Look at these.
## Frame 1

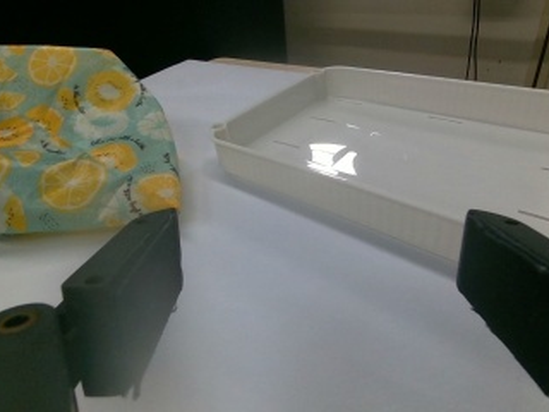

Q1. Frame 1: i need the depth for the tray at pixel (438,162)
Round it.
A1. ~32 cm.

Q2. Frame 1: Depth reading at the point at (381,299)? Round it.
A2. ~22 cm.

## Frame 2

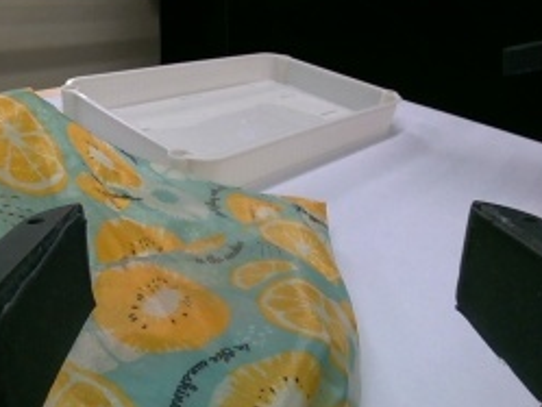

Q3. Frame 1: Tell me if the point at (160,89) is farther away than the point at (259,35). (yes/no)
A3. No.

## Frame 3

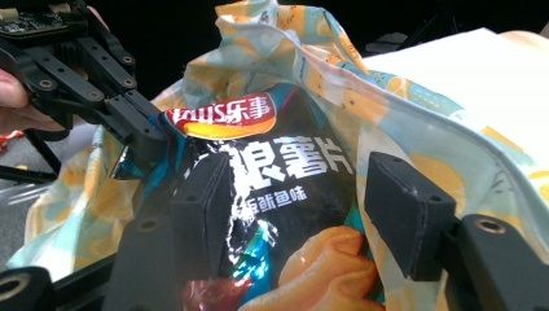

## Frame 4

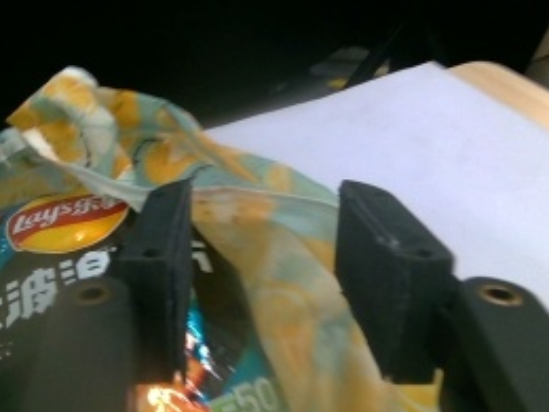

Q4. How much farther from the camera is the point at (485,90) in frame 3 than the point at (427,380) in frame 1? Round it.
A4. 10 cm.

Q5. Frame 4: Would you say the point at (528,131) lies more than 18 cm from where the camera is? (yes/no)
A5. Yes.

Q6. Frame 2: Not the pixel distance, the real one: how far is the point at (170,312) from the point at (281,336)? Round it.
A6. ~4 cm.

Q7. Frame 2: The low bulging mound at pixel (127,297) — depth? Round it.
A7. ~17 cm.

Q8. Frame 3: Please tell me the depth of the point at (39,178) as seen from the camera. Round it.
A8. ~113 cm.

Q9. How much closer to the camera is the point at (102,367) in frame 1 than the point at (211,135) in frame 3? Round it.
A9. 9 cm.

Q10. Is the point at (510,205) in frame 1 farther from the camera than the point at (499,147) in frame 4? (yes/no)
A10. No.

